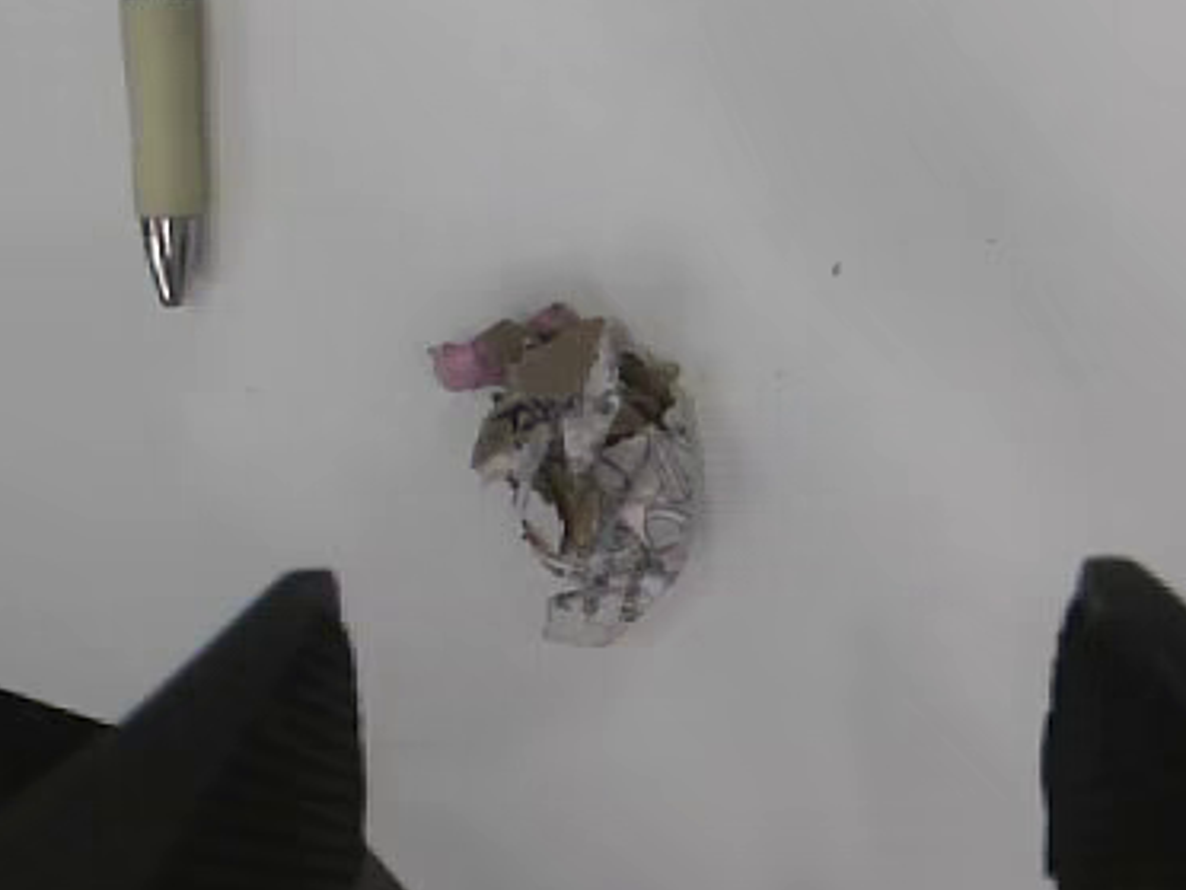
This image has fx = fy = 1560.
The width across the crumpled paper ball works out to 1.4 inches.
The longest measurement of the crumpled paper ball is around 2.1 inches.
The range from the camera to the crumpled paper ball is 10.5 inches.
